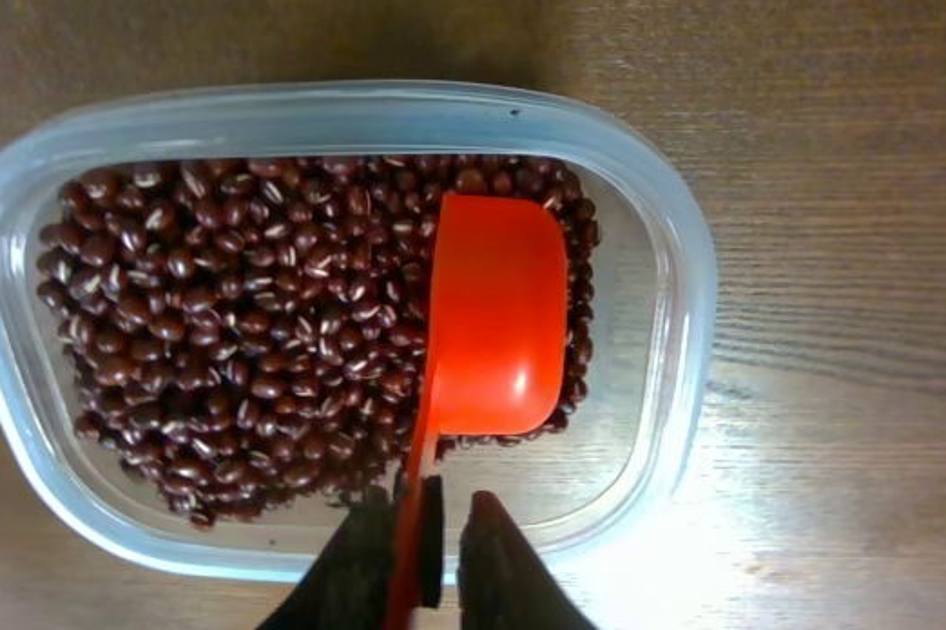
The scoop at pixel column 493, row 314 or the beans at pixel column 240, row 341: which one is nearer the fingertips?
the scoop

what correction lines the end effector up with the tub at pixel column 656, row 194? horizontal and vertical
right: 0.041m / up: 0.044m

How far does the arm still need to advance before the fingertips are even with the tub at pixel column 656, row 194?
roughly 0.037m

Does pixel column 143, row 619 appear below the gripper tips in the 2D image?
yes

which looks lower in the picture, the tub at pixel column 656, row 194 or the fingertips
the fingertips

